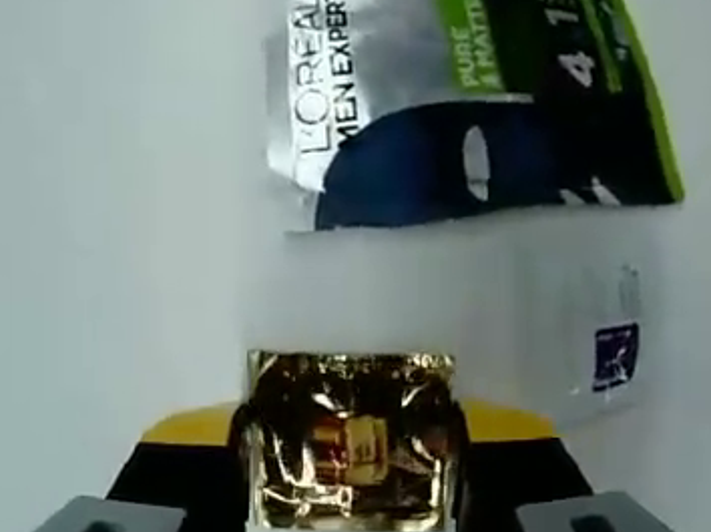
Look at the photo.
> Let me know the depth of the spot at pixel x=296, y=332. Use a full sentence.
The spot at pixel x=296, y=332 is at a depth of 12.8 cm.
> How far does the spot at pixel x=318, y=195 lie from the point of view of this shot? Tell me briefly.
The depth at the spot at pixel x=318, y=195 is 12.8 cm.
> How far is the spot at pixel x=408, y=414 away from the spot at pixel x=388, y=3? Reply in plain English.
Straight-line distance, the spot at pixel x=408, y=414 to the spot at pixel x=388, y=3: 14.0 cm.
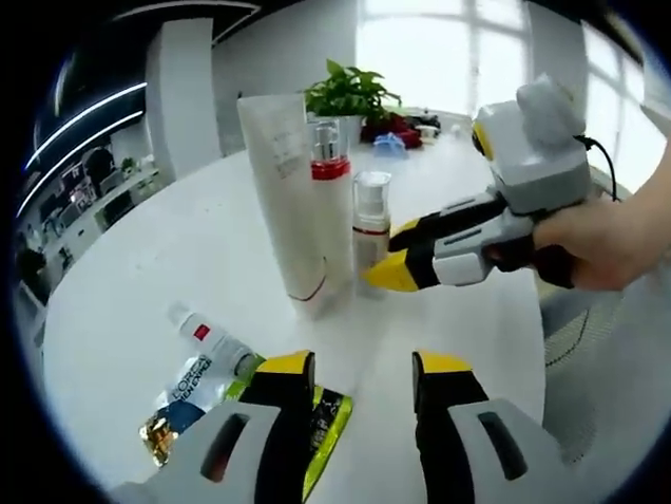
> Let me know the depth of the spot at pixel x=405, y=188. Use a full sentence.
The spot at pixel x=405, y=188 is at a depth of 44.7 cm.
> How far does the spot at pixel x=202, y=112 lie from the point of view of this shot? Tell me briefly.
The depth at the spot at pixel x=202, y=112 is 190.6 cm.
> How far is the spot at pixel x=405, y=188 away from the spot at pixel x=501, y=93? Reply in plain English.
Straight-line distance, the spot at pixel x=405, y=188 to the spot at pixel x=501, y=93: 199.3 cm.
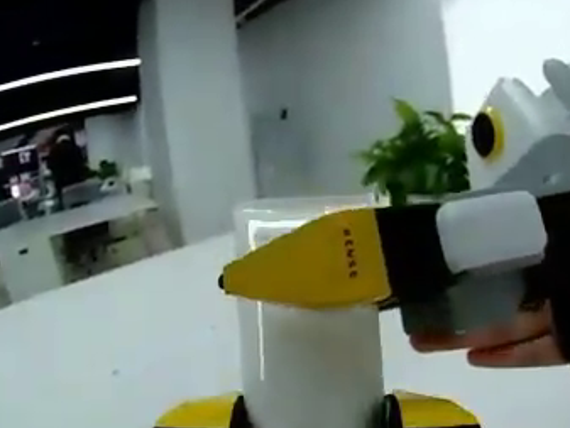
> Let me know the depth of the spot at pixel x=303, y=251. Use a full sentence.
The spot at pixel x=303, y=251 is at a depth of 8.8 cm.
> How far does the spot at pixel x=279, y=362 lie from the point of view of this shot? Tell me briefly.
The depth at the spot at pixel x=279, y=362 is 9.6 cm.
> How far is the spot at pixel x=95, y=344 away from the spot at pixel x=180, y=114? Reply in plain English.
Straight-line distance, the spot at pixel x=95, y=344 to the spot at pixel x=180, y=114: 234.8 cm.
